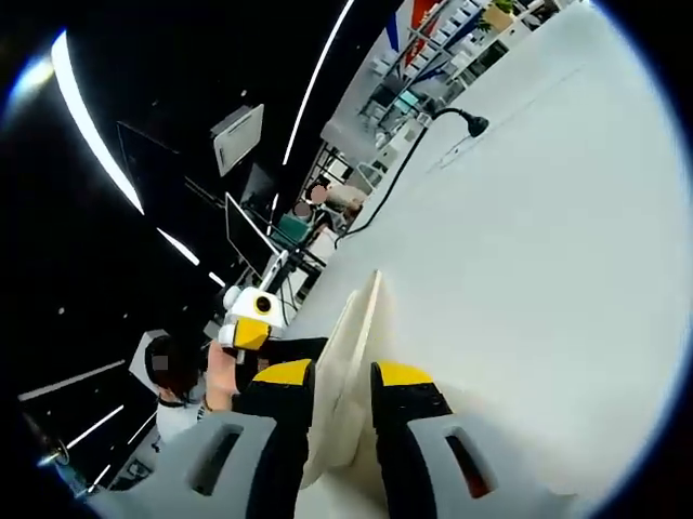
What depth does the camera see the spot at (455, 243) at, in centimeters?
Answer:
18.4 centimeters
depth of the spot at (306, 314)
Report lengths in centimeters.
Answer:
54.9 centimeters
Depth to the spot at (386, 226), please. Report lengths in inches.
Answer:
16.6 inches
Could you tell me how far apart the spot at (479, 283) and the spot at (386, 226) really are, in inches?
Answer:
11.8 inches
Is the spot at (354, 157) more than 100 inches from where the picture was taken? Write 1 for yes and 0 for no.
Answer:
1
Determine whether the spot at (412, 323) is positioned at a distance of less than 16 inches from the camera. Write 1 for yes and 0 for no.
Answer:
1
